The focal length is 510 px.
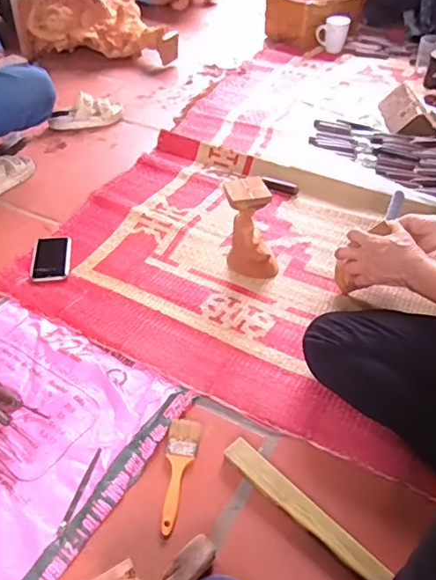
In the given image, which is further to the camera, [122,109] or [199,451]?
[122,109]

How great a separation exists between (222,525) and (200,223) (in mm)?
723

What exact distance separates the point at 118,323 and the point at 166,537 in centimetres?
41.7

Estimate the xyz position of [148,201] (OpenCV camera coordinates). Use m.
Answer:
(-0.170, -0.210, 1.270)

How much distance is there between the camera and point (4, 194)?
131.1 cm

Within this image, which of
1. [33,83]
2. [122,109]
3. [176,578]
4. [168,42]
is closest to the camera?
[176,578]

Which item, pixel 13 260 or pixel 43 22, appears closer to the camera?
pixel 13 260

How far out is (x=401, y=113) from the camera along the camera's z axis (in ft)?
5.02

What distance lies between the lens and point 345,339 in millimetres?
779

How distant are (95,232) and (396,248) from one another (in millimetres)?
666

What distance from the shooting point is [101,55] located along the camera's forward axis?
1.94 meters

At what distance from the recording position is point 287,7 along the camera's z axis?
198.0 cm

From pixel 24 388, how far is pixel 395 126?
4.078 feet

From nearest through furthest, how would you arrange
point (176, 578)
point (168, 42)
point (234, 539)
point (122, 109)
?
point (176, 578) → point (234, 539) → point (122, 109) → point (168, 42)

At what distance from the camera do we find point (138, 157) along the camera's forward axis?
1422 mm

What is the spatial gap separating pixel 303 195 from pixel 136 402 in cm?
71.8

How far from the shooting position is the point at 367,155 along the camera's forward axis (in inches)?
55.04

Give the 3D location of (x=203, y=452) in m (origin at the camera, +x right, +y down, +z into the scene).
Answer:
(-0.022, 0.249, 0.759)

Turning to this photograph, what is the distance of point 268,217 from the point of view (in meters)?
1.24

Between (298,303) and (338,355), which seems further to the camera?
(298,303)

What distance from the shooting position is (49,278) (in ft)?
3.45

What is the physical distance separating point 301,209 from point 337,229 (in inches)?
4.38

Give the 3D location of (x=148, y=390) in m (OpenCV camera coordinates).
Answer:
(-0.117, 0.169, 0.842)
